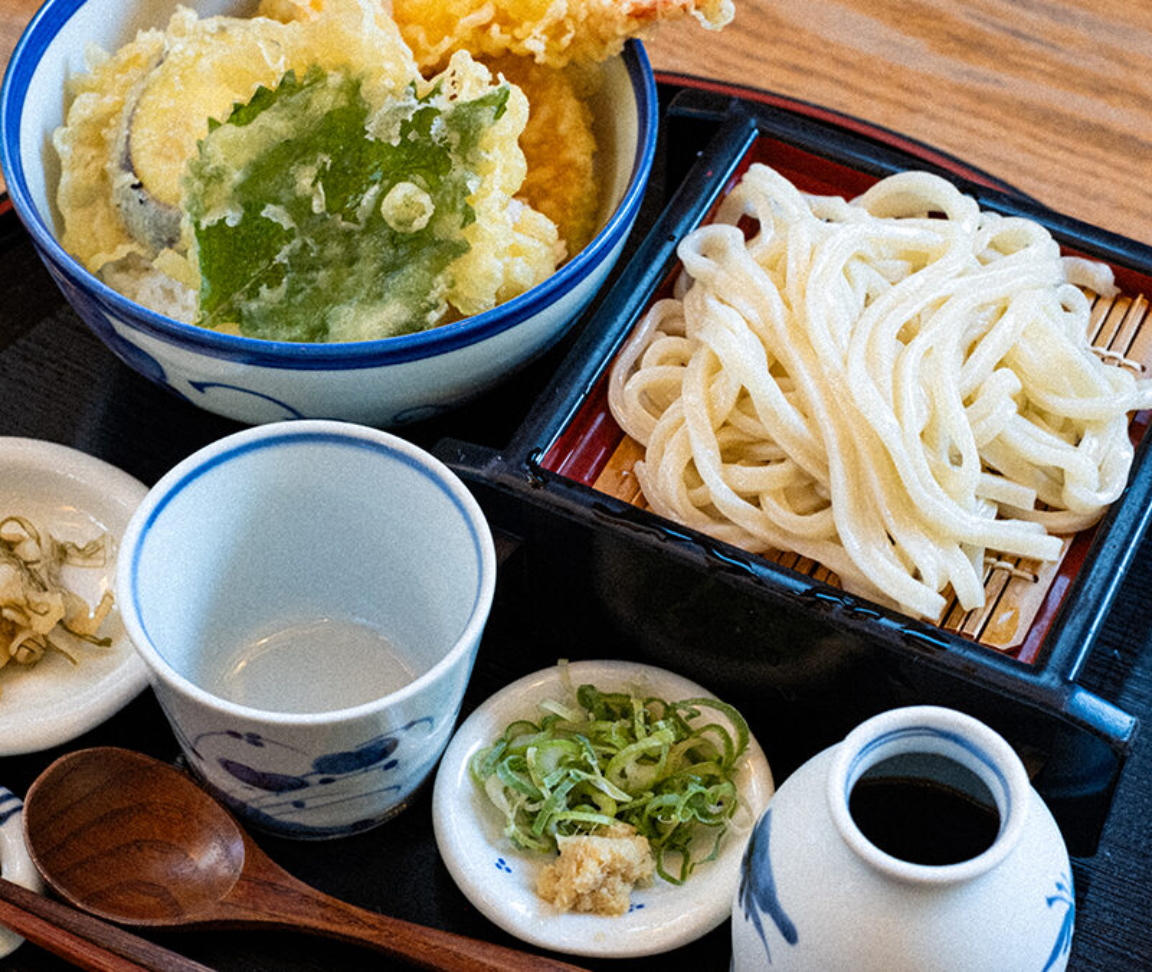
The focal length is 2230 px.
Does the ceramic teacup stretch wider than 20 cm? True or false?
false
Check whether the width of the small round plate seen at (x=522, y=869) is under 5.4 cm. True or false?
false
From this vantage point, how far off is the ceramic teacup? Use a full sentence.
In camera coordinates, the ceramic teacup has a depth of 53.7 cm.
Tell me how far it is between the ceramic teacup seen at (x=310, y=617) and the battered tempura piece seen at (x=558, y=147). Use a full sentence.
The estimated distance from the battered tempura piece seen at (x=558, y=147) to the ceramic teacup seen at (x=310, y=617) is 13.6 cm.
